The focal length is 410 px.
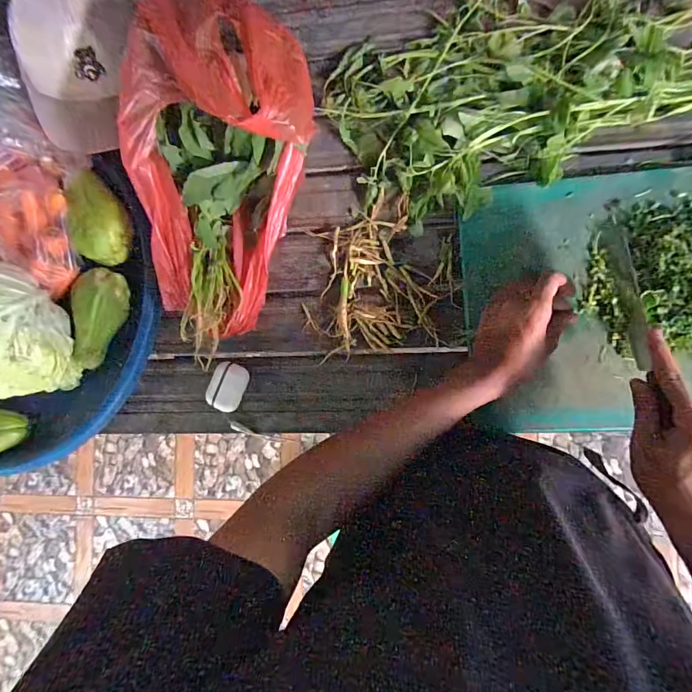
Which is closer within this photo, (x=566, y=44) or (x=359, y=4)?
(x=566, y=44)

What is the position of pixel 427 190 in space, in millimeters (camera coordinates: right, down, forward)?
(103, -196, 503)

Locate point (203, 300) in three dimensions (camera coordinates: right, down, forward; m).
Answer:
(-0.166, -0.053, 0.472)

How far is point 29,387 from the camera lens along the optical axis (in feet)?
1.690

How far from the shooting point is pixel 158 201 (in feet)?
1.519

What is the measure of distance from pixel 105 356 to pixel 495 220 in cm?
53.4

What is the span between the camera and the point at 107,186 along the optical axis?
532mm

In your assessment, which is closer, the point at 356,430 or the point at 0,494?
the point at 356,430

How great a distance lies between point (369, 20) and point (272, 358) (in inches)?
18.81

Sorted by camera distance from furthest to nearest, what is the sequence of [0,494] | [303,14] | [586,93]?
1. [0,494]
2. [303,14]
3. [586,93]

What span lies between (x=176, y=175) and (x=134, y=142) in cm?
5.7

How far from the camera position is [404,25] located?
0.537 metres

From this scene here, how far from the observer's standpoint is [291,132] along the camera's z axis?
38.4cm

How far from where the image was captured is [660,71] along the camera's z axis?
44.3cm

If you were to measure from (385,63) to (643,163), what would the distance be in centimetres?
33.9

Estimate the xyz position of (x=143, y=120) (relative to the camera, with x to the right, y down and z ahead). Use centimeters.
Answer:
(-21.2, -23.7, 42.0)

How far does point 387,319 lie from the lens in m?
0.510

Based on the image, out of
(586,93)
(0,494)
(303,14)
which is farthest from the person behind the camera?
(0,494)

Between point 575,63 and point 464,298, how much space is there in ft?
0.981

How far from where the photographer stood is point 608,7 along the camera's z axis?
0.470m

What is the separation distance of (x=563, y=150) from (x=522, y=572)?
46.1 cm

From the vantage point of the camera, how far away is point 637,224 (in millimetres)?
461
